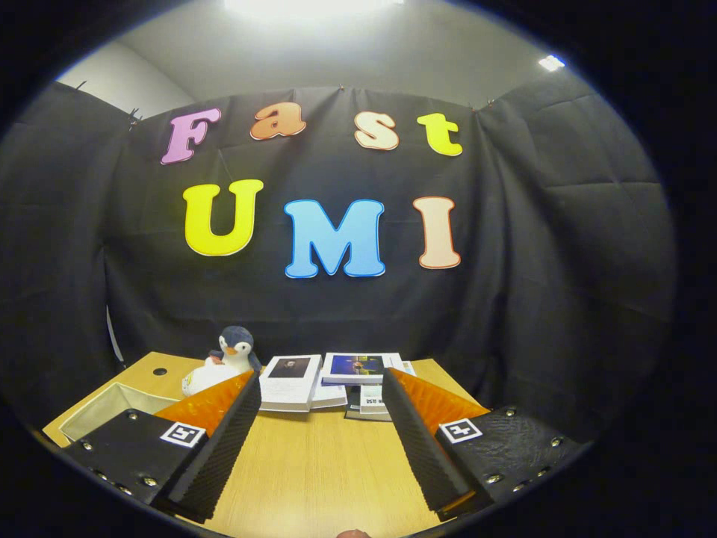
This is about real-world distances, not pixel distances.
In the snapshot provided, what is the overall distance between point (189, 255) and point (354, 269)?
644 mm

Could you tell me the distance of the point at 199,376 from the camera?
47.3 cm

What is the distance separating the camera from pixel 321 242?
0.86 metres

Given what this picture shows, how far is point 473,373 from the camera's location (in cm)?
86.9

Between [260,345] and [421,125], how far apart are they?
4.171 ft

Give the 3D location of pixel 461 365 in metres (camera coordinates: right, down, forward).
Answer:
(0.449, 0.450, 0.891)

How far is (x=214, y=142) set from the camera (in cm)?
78.1

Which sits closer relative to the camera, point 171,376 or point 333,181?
point 171,376

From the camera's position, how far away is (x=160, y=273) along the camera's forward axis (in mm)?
762

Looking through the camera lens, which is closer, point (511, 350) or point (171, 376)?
point (171, 376)

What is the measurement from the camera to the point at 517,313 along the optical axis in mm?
771

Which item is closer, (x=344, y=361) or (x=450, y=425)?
(x=450, y=425)

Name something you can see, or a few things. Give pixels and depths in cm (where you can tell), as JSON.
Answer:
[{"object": "shallow pale open container", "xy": [108, 407]}, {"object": "wooden desk", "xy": [314, 471]}, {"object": "plush penguin", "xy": [231, 352], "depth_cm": 58.9}]

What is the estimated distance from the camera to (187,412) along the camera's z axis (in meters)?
0.07

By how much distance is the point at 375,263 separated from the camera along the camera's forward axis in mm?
889

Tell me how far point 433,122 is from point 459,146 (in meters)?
0.17

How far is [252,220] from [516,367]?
1178 millimetres

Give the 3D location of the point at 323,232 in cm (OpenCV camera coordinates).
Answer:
(-12.4, -14.9, 86.0)
